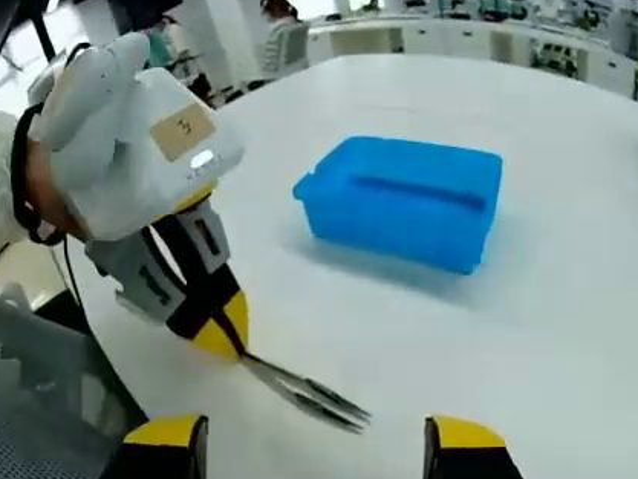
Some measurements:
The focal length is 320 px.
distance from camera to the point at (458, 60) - 83.7 cm
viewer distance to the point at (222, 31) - 342.6 cm
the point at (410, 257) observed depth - 26.0 cm
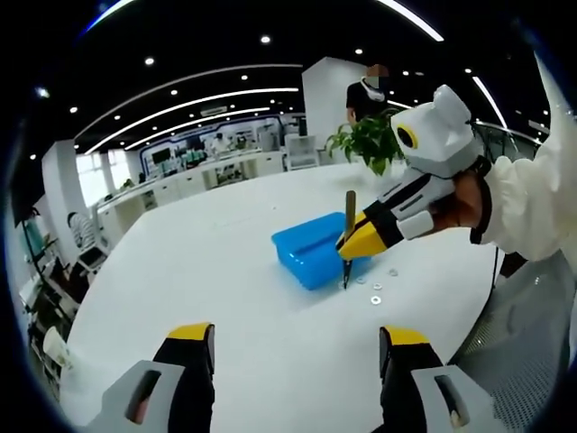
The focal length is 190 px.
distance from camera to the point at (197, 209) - 71.0 cm
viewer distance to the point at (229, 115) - 456.4 cm
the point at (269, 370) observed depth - 17.8 cm
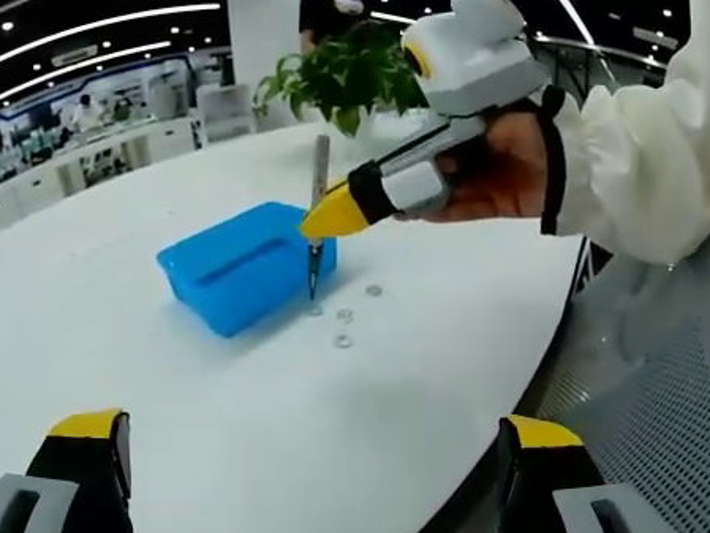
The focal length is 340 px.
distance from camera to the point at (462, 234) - 42.7 cm
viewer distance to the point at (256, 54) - 283.3 cm
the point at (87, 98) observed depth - 338.0 cm
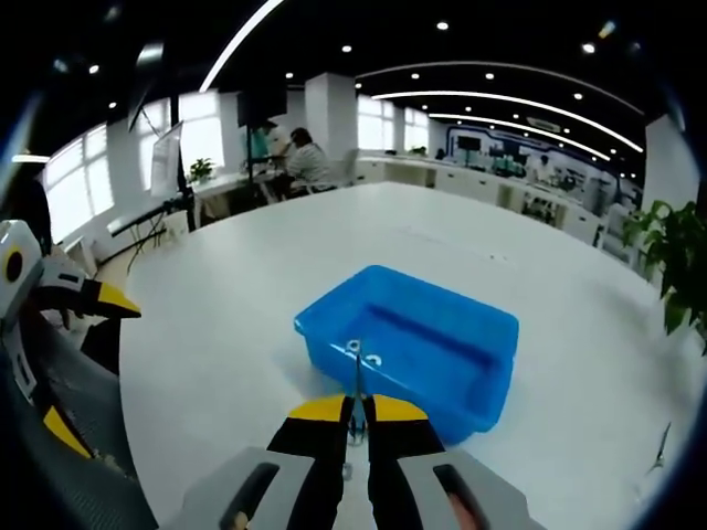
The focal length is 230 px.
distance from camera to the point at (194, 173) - 215.7 cm
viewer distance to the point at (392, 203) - 70.5 cm
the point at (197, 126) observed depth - 259.8 cm
